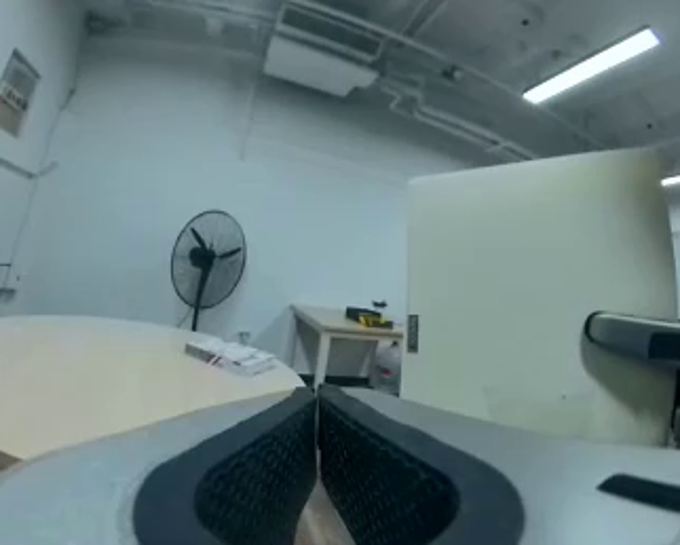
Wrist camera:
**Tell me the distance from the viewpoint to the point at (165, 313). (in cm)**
252.6 centimetres

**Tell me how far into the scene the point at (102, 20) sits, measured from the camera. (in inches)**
76.3 inches

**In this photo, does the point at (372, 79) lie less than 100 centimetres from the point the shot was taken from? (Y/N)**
N

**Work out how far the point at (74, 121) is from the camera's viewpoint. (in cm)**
211.0 centimetres

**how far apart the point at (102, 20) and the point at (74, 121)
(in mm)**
1042 millimetres

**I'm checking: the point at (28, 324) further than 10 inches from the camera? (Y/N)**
Y

